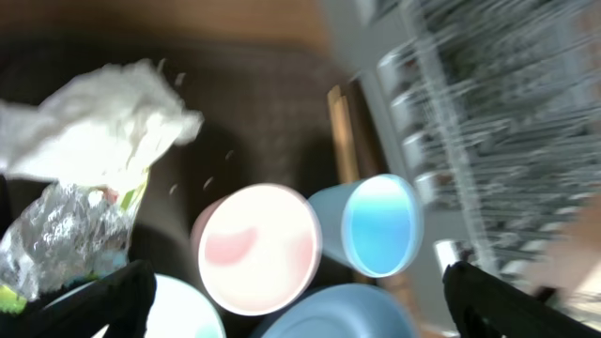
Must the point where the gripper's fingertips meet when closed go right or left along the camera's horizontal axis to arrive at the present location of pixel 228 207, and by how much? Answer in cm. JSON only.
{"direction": "left", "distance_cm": 4.4}

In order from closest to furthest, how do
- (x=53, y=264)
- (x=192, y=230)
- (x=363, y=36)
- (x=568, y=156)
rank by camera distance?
(x=53, y=264), (x=192, y=230), (x=363, y=36), (x=568, y=156)

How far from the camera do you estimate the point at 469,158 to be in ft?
1.405

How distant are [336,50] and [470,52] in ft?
0.818

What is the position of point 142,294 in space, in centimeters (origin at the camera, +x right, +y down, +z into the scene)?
(-4.6, 3.6, 8.7)

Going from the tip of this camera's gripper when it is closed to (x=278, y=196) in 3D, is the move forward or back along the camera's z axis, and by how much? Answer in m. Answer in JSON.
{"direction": "forward", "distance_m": 0.103}

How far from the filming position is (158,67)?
0.241 metres

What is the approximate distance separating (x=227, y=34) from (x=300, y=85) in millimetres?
83

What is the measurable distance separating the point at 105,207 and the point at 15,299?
0.063 metres

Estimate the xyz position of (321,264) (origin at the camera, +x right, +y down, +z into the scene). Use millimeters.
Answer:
(19, 94, 301)

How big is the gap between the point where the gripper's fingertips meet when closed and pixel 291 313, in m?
0.190

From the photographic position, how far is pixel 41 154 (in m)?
0.181

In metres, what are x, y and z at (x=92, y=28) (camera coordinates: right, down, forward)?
(-0.155, -0.104, 0.223)

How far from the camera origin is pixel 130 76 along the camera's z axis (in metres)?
0.221

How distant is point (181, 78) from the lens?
250 mm

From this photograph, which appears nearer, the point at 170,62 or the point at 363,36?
the point at 170,62

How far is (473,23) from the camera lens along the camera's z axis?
45.3 cm

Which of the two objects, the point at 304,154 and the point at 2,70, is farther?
the point at 304,154

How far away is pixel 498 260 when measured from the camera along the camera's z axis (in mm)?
400

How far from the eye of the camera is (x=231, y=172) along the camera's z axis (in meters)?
0.264

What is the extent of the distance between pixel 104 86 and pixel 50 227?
0.097 m

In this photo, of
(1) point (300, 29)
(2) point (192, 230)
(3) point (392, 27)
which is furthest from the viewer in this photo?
(1) point (300, 29)

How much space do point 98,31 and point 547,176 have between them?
0.607 meters

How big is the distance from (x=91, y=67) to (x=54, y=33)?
30 millimetres

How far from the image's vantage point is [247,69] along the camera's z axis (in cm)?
28.0

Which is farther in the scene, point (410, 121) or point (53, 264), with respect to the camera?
point (410, 121)

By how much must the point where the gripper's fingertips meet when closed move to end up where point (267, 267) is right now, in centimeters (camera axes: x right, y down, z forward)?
(-2.4, 3.4, 11.6)
